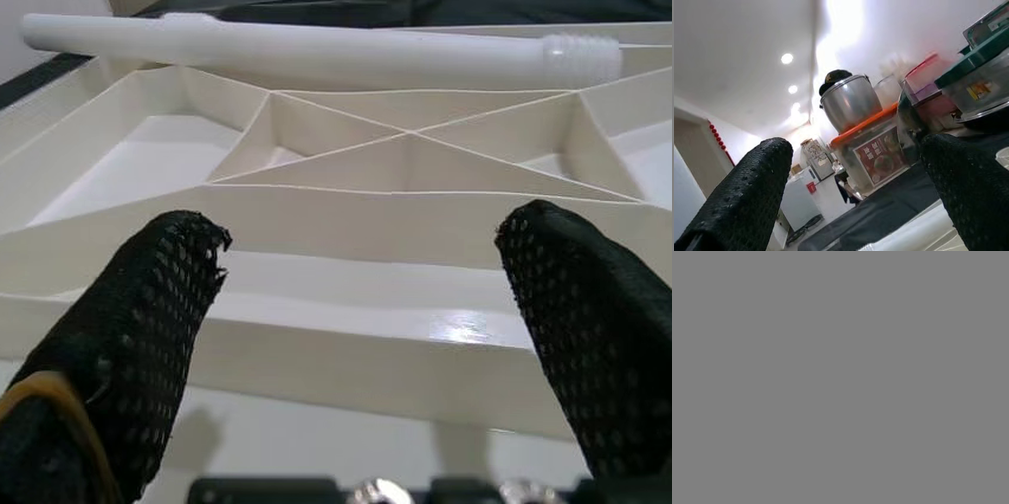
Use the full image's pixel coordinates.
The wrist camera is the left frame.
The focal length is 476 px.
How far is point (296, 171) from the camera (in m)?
0.217
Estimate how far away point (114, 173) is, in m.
0.288
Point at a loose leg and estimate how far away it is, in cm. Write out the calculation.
Pixel: (316, 49)
Edges: (24, 39), (622, 72)
Apparent size = sqrt((622 - 24)^2 + (72 - 39)^2) = 599 px
Physical size: about 40.2 cm
Distance from the camera = focal length * physical size / apparent size = 476 * 40.2 / 599 = 31.9 cm
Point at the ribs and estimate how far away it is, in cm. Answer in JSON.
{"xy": [411, 162], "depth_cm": 22.7}
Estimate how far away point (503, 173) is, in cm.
20.2
